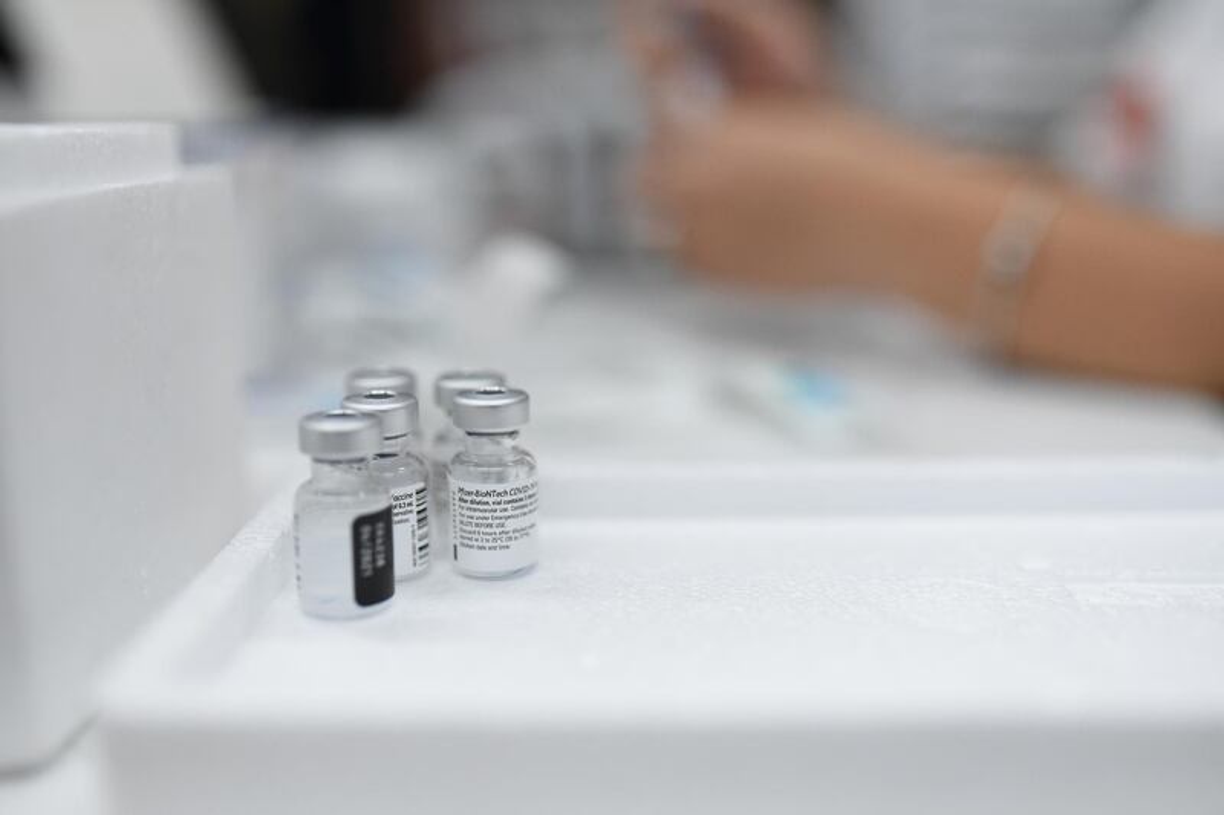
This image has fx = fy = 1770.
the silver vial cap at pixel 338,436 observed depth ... 0.28m
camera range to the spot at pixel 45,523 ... 0.28m
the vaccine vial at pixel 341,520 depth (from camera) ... 0.29m
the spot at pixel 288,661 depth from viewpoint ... 0.28m
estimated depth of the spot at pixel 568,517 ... 0.34m
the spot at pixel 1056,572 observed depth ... 0.32m
